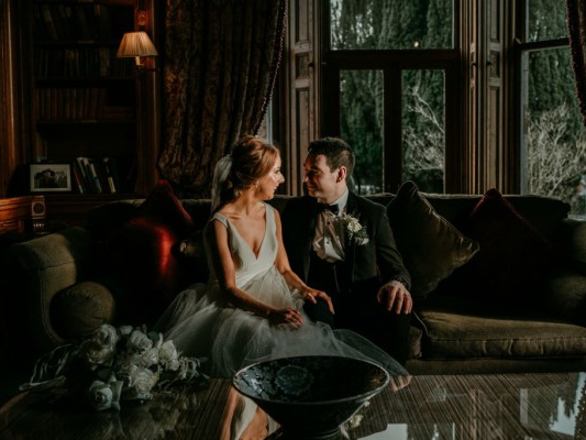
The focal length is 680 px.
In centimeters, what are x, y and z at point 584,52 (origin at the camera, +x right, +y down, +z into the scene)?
(185, -107, 431)

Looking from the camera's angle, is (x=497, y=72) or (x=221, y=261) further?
(x=497, y=72)

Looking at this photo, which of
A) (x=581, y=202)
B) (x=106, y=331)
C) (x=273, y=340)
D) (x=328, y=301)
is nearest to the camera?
(x=106, y=331)

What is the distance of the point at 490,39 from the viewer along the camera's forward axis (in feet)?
17.2

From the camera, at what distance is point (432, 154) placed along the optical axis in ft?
18.3

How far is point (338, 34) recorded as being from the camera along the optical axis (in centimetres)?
555

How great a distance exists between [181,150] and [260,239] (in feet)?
6.94

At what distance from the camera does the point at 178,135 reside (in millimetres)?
4706

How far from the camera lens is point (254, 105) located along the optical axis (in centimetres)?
472

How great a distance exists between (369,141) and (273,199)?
247 centimetres

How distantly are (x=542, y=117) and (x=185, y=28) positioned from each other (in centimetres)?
282

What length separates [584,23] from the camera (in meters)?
4.29

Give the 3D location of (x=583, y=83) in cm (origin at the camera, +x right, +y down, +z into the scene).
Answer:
(186, -88, 435)

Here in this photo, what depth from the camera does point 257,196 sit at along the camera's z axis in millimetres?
2753

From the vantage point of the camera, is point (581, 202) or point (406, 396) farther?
point (581, 202)

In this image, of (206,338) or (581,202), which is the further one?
(581,202)

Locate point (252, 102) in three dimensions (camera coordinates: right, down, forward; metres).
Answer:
(-0.28, -0.81, 4.72)

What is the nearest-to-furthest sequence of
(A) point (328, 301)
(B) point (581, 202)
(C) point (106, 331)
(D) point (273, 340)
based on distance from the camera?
1. (C) point (106, 331)
2. (D) point (273, 340)
3. (A) point (328, 301)
4. (B) point (581, 202)

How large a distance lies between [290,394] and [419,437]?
0.32 meters

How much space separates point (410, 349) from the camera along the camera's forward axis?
265 cm

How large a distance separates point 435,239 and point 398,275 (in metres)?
0.32

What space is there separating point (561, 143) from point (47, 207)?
151 inches

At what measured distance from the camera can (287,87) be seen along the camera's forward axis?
532 cm
